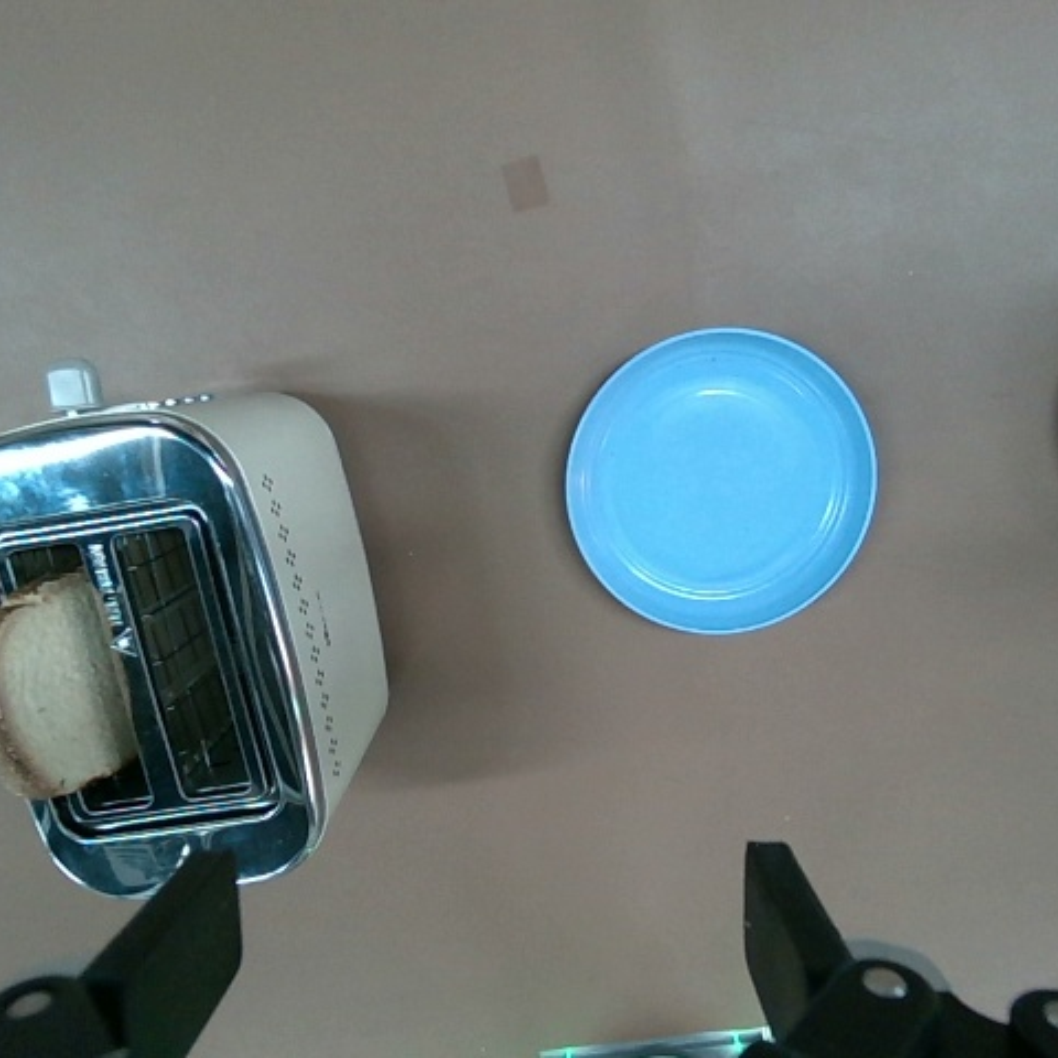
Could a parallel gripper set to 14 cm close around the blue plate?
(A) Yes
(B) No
(B)

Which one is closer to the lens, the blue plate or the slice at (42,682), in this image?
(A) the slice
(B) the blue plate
(A)

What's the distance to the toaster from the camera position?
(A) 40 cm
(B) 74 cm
(A)

